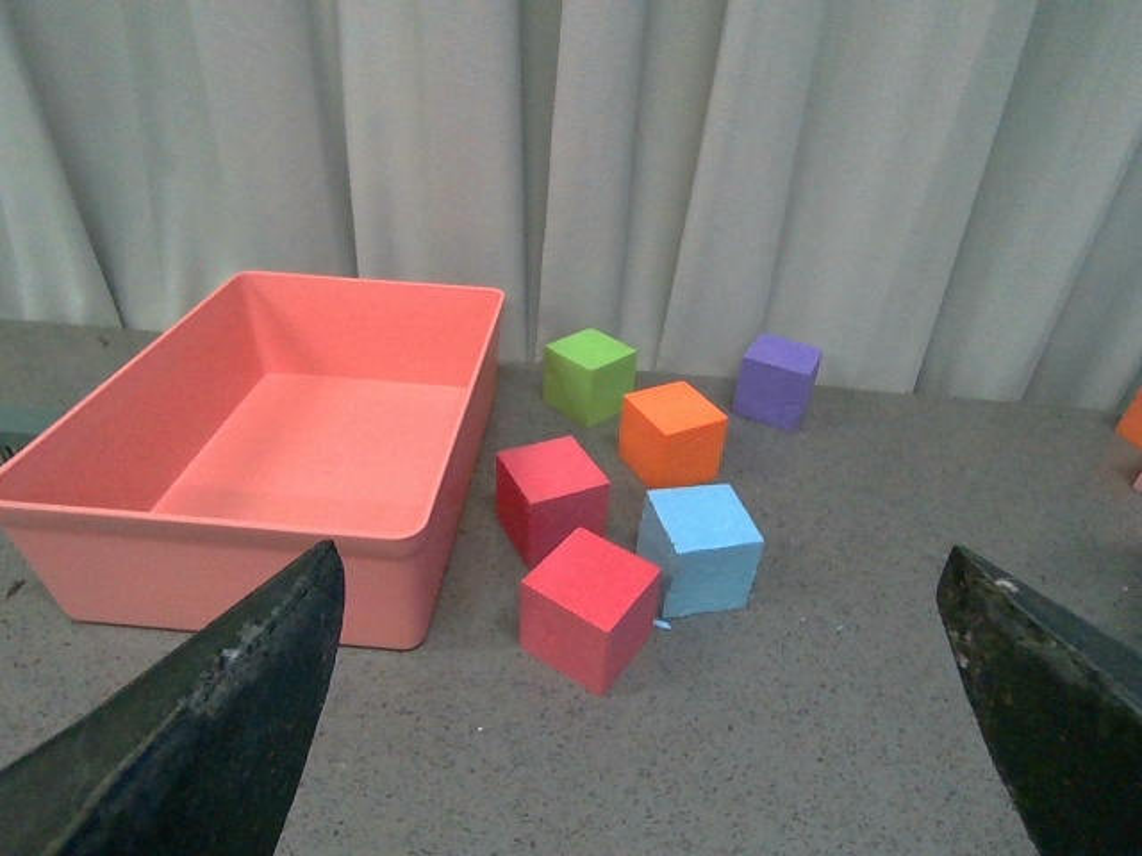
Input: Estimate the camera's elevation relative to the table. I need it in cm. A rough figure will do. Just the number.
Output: 35
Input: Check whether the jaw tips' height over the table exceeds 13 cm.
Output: Yes
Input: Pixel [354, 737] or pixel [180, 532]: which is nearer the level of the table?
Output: pixel [354, 737]
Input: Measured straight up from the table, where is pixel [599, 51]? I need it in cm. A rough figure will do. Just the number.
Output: 29
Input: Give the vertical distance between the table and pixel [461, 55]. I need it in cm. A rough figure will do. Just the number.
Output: 28
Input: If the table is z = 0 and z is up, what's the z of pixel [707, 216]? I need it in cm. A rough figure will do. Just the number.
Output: 16
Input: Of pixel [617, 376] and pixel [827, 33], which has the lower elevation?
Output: pixel [617, 376]
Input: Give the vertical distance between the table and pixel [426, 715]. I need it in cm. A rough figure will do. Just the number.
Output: 0
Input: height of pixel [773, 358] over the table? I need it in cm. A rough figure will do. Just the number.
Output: 6
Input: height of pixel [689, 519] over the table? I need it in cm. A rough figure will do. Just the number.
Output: 6
